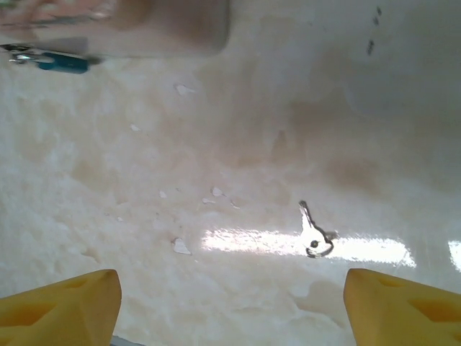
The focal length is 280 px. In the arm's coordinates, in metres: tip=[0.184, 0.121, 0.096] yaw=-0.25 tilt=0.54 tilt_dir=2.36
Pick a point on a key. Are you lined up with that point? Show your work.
Key: at (311, 232)
Where the gripper would land: (299, 210)
Offset right in the image ~ 0.008 m
Offset up in the image ~ -0.012 m
Image right, in the arm's axes = (cos(yaw), sin(yaw)) = (cos(-0.25), sin(-0.25)) = (0.969, -0.247)
Image up, in the arm's axes = (-sin(yaw), cos(yaw)) = (0.247, 0.969)
Move = offset right * image right + offset up * image up = 0.008 * (0.969, -0.247) + (-0.012) * (0.247, 0.969) = (0.005, -0.014) m
Goal = tip + move = (0.184, 0.121) + (0.005, -0.014) = (0.189, 0.107) m
Length of the move = sqrt(0.005**2 + (-0.014)**2) = 0.015 m
Lined up (within 0.02 m)? 0.015 < 0.02, so yes
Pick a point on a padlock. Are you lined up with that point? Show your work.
Padlock: at (54, 63)
Where the gripper would land: (299, 210)
Offset right in the image ~ -0.157 m
Offset up in the image ~ 0.092 m
Image right, in the arm's axes = (cos(yaw), sin(yaw)) = (cos(-0.25), sin(-0.25)) = (0.969, -0.247)
Image up, in the arm's axes = (-sin(yaw), cos(yaw)) = (0.247, 0.969)
Move = offset right * image right + offset up * image up = -0.157 * (0.969, -0.247) + 0.092 * (0.247, 0.969) = (-0.129, 0.128) m
Goal = tip + move = (0.184, 0.121) + (-0.129, 0.128) = (0.055, 0.249) m
Length of the move = sqrt((-0.129)**2 + 0.128**2) = 0.182 m
Lined up (within 0.02 m)? 0.182 >= 0.02, so no
